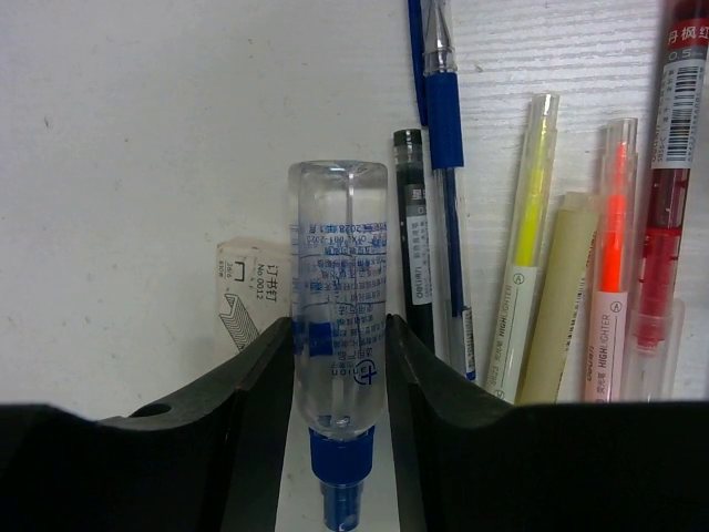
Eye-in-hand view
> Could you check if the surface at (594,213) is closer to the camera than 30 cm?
Yes
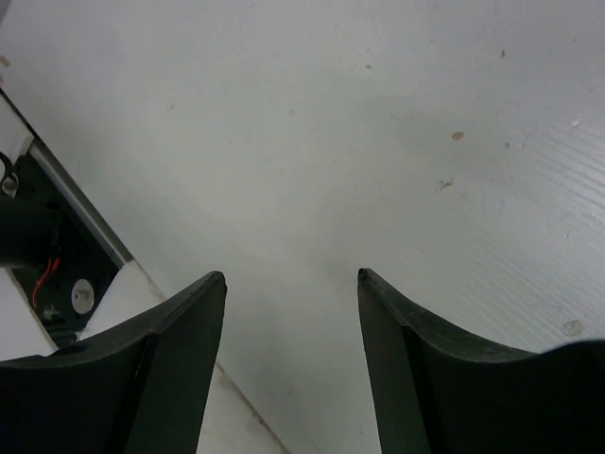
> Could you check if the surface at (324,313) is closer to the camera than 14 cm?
No
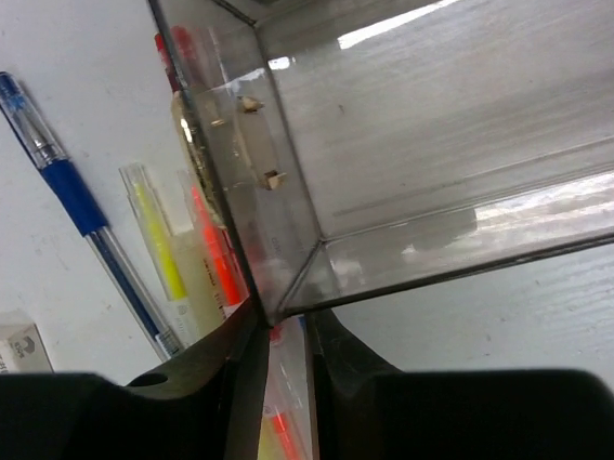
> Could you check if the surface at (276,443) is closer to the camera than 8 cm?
No
